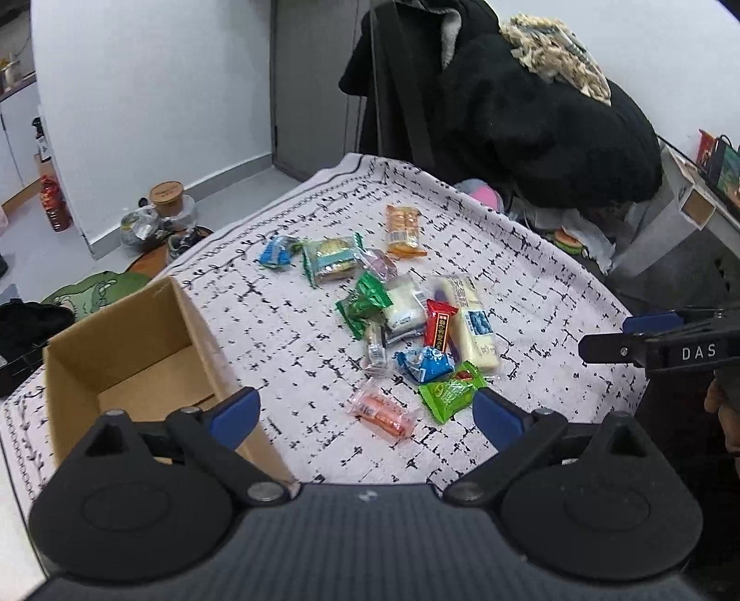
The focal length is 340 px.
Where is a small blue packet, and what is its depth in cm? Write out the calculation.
Position in the image: (274, 252)
Edge pixels: (270, 268), (287, 236)
Apparent size = sqrt((287 - 270)^2 + (268 - 236)^2) = 36 px
Actual size: about 4.4 cm
Distance from the camera = focal length * actual size / apparent size = 340 * 4.4 / 36 = 41.6 cm
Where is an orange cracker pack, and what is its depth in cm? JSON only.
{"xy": [403, 225], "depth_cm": 44.1}
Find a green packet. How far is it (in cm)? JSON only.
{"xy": [451, 392], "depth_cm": 29.9}
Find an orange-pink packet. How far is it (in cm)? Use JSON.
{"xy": [383, 413], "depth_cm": 28.8}
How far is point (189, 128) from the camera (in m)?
1.085
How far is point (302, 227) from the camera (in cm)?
45.3
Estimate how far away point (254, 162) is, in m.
1.420
